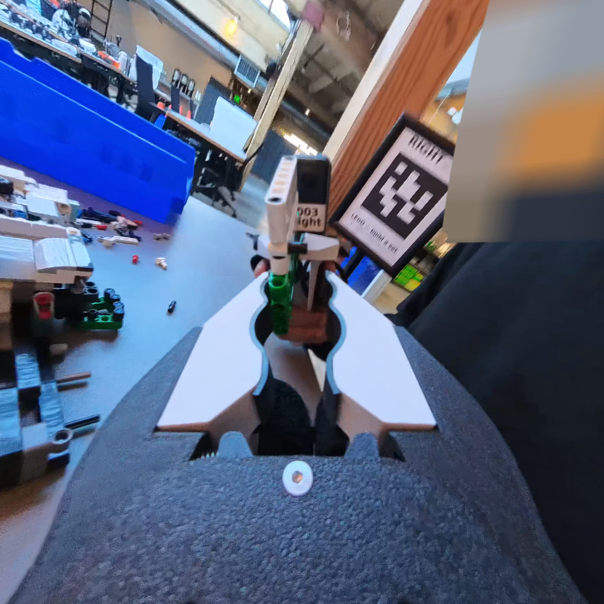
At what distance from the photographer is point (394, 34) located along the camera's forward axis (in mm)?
689

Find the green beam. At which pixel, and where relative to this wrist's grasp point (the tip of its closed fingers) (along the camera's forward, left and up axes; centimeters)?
(280,304), offset (-3.1, 1.0, -1.5)

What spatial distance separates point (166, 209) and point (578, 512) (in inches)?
20.72

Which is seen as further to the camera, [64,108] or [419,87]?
[419,87]

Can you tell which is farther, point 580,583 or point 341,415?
point 580,583

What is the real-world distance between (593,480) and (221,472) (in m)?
0.23

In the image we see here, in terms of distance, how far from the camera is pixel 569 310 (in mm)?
196

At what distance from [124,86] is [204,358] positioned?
5.83 metres

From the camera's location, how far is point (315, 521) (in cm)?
4.4

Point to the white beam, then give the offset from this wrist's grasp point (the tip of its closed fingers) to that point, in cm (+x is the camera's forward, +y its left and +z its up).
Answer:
[282, 196], offset (-5.7, 0.7, 2.5)

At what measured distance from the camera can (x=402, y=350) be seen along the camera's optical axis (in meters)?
0.09

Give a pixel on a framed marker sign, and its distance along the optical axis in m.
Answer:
[402,196], 0.631 m

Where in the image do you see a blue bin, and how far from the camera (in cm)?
[81,137], 31.8 cm

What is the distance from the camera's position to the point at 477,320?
0.840ft

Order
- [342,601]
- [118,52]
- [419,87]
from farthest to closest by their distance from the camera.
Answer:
[118,52]
[419,87]
[342,601]

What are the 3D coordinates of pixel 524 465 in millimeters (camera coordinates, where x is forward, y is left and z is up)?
(183, -161, -118)

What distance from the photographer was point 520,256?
0.804 feet

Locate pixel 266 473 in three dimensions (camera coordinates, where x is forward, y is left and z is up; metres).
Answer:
(0.050, 0.007, -0.034)

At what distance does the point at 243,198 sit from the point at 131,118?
14.725 feet

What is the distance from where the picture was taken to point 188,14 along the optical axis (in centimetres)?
490.3

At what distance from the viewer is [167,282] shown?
0.953 ft
